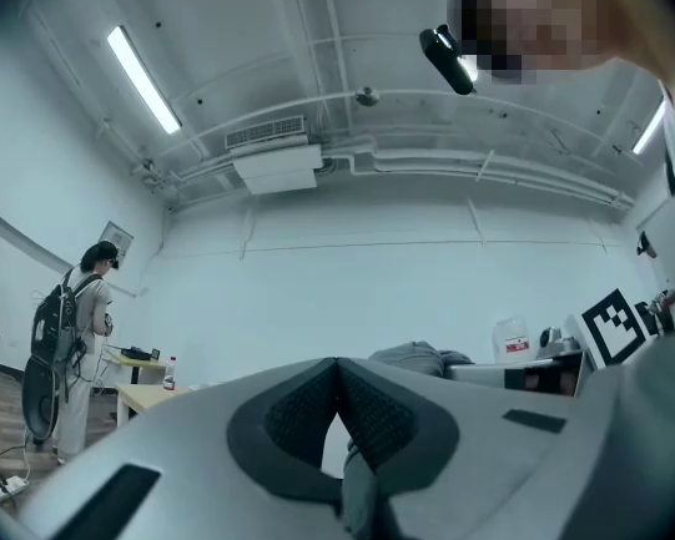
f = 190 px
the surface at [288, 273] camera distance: 1.89 m.
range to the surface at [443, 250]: 1.76 m.
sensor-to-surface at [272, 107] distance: 1.35 m.
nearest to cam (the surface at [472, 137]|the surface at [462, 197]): The surface at [472, 137].
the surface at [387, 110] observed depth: 1.88 m.
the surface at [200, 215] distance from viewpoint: 2.56 m.
